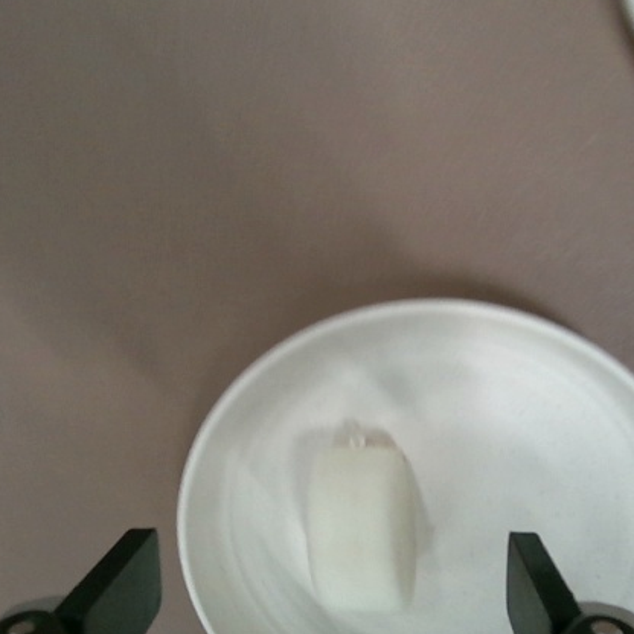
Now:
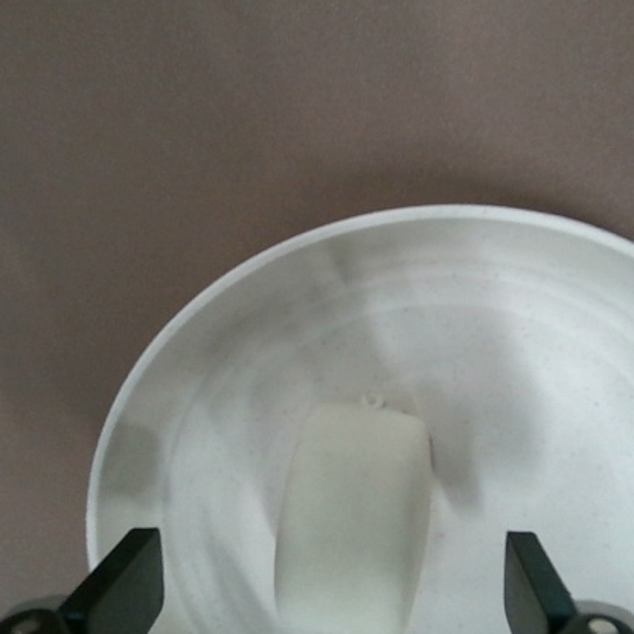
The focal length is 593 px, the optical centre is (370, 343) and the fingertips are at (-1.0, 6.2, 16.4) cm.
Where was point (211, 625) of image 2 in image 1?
[269, 604]
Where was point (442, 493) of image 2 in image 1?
[425, 497]
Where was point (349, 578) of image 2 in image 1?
[358, 567]
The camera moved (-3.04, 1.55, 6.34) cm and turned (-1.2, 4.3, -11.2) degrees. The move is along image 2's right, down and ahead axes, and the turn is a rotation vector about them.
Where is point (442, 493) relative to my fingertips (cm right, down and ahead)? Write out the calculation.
In image 1: (425, 497)
Lens distortion: small
With the camera's turn undone = (425, 497) rotated by (1.2, -4.3, 11.2) degrees = (351, 487)
Parallax in x = 351 - 442 = -91 px
Pixels from centre = 351 - 370 = -19 px
Depth = (focal length * move right - pixels from centre * move ahead) / parallax = (593 * (-3.04) - (-19) * 6.34) / (-91) = (-1802.72 - (-120.46)) / (-91) = -1682.26 / (-91) = 18.5 cm
Right of the camera = (x - centre x) * depth / focal length = (442 - 370) * 18.5 / 593 = 2.2 cm
Down from the camera = (y - centre y) * depth / focal length = (493 - 343) * 18.5 / 593 = 4.7 cm
Offset = (right, down, depth) - fingertips = (2.2, 4.7, 18.5) - (-1.0, 6.2, 16.4) = (3.2, -1.5, 2.1) cm
Is that point where the fingertips would close? no
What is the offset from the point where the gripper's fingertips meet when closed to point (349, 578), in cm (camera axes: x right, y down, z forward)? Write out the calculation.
In image 1: (358, 567)
Lens distortion: small
With the camera's turn undone = (358, 567) rotated by (1.2, -4.3, 11.2) degrees = (272, 544)
Parallax in x = 272 - 349 = -77 px
Pixels from centre = 272 - 370 = -98 px
Depth = (focal length * move right - pixels from centre * move ahead) / parallax = (593 * (-3.04) - (-98) * 6.34) / (-77) = (-1802.72 - (-621.32)) / (-77) = -1181.4 / (-77) = 15.3 cm
Right of the camera = (x - centre x) * depth / focal length = (349 - 370) * 15.3 / 593 = -0.5 cm
Down from the camera = (y - centre y) * depth / focal length = (578 - 343) * 15.3 / 593 = 6.1 cm
Offset = (right, down, depth) - fingertips = (-0.5, 6.1, 15.3) - (-1.0, 6.2, 16.4) = (0.5, -0.1, -1.1) cm
Is that point where the fingertips would close? yes
